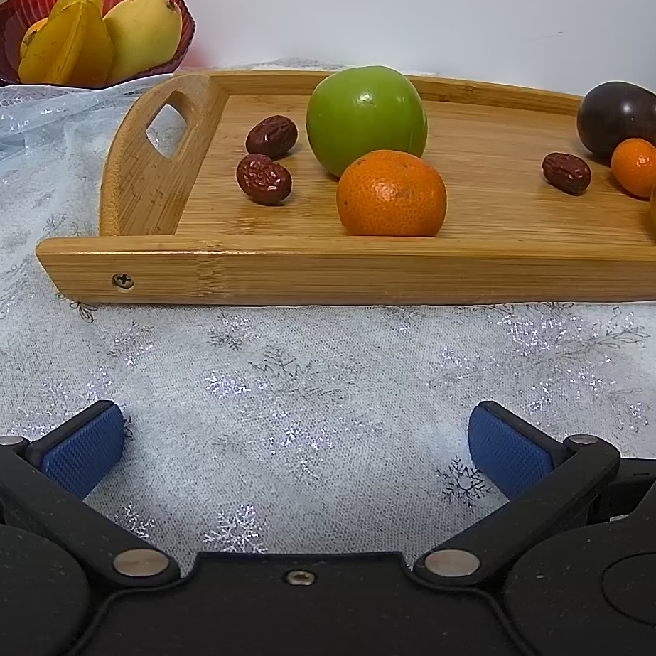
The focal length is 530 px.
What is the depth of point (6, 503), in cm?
7.3
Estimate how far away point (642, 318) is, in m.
0.183
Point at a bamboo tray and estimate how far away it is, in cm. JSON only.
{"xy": [256, 261], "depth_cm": 17.6}
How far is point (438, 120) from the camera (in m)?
0.347
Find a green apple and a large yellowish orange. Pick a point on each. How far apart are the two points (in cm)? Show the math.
Green apple: at (359, 110), depth ≈ 23.0 cm
Large yellowish orange: at (391, 193), depth ≈ 18.7 cm
Offset across the image ≈ 4.6 cm
Depth offset = 23.0 - 18.7 = 4.3 cm
Distance = sqrt(offset across the image^2 + depth offset^2) = sqrt(4.6^2 + 4.3^2) = 6.3 cm
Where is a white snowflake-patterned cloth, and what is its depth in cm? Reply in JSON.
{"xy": [284, 428], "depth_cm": 15.2}
